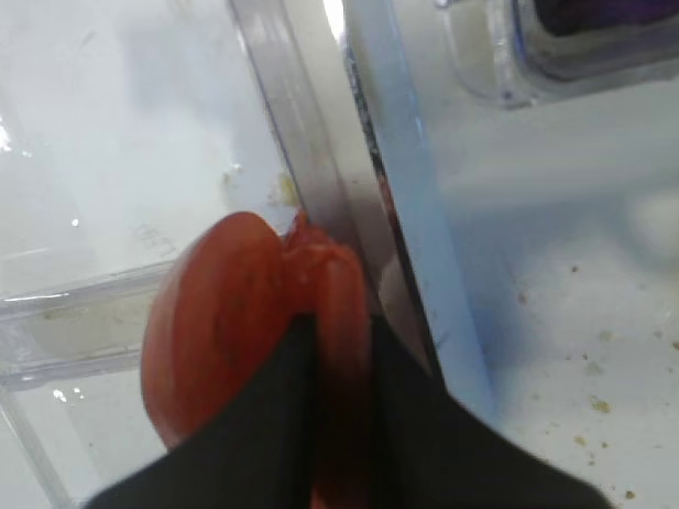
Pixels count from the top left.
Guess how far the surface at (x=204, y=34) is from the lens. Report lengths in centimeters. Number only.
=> 15.5
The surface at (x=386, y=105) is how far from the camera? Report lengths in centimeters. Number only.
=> 14.7
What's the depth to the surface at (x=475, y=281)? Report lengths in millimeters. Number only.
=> 160
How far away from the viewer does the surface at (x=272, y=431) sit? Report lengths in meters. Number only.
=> 0.073
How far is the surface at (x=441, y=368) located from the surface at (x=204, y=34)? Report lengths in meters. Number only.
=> 0.125
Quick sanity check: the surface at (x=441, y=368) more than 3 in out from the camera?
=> Yes
